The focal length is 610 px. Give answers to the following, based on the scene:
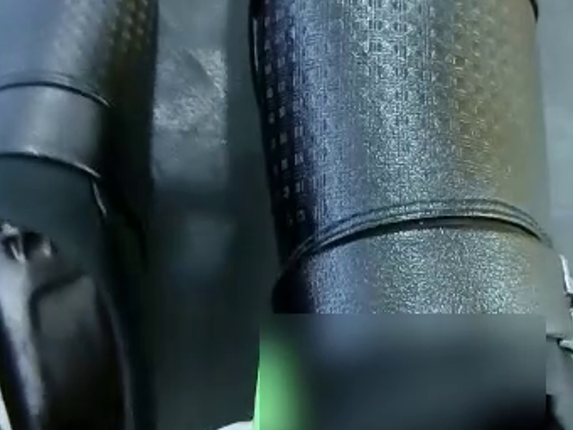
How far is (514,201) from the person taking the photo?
117mm

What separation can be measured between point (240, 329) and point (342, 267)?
13.8 cm

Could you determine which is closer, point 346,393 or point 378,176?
point 346,393

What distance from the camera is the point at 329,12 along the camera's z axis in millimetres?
129

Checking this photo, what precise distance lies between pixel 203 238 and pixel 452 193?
0.14m

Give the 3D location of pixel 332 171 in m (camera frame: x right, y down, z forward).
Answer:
(0.009, -0.009, 0.123)

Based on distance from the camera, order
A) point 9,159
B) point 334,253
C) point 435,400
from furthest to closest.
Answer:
point 9,159, point 334,253, point 435,400

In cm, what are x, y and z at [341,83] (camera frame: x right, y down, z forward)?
(1.1, -2.7, 12.5)

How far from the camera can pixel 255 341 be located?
0.25 metres

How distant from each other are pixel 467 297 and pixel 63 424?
13.7 centimetres

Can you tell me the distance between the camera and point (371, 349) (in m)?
0.10

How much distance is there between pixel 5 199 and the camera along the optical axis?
13.1cm

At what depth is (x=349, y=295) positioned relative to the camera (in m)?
0.11

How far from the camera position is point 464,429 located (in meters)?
0.09

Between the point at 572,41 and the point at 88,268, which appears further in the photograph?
the point at 572,41

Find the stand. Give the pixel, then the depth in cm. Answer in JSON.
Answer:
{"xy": [198, 181], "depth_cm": 23.7}

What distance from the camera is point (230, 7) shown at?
0.766ft

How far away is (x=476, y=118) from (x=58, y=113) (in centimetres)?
10.2
